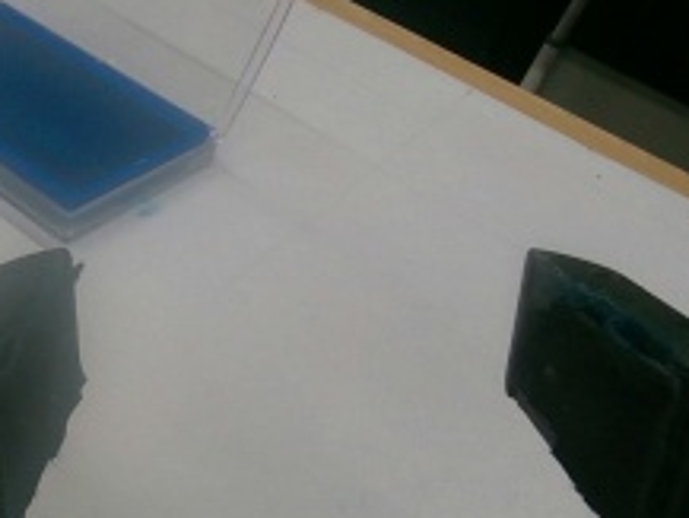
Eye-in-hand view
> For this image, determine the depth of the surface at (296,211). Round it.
29 centimeters
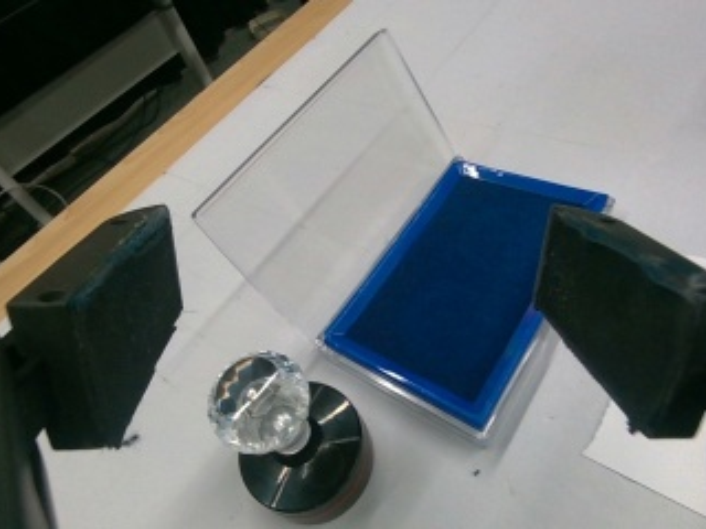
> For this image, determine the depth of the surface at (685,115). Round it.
28 centimeters
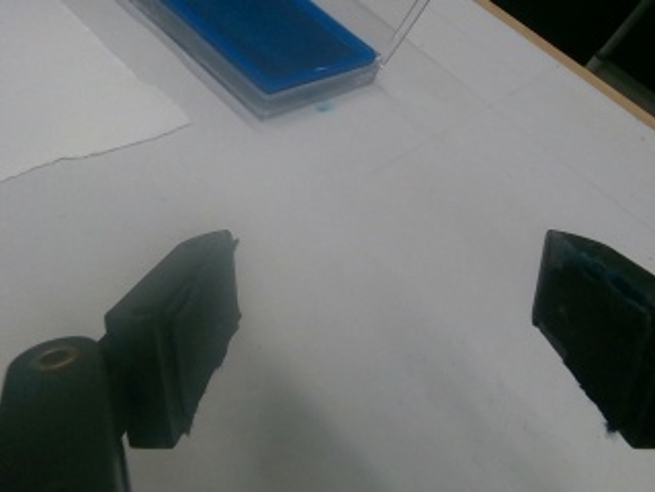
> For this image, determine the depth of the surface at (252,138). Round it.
20 centimeters
